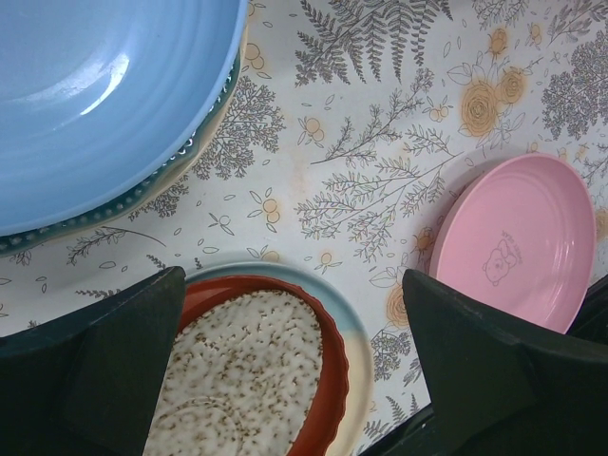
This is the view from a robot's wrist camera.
Q: Which is farther from the spot the photo was taken from, the point at (346, 140) or the point at (430, 257)?
A: The point at (430, 257).
Q: Going by depth from the camera, is the point at (590, 380) the nearer one relative to the point at (22, 182)? True or false?
A: True.
Q: Which sits in front relative to the camera, the point at (76, 253) or the point at (305, 220)?
A: The point at (76, 253).
Q: How far does the point at (346, 140) sit from the point at (152, 364)?
A: 7.8 inches.
Q: Taking depth into account, what's the distance between the point at (590, 380) and the point at (430, 257)?
A: 10.5 inches.
Q: Tell me how far into the scene the point at (152, 364) sits, measured from the camera.
A: 4.6 inches.
Q: Based on this photo, what's the distance between the point at (76, 253) and the point at (22, 182)?
A: 3.2 inches.
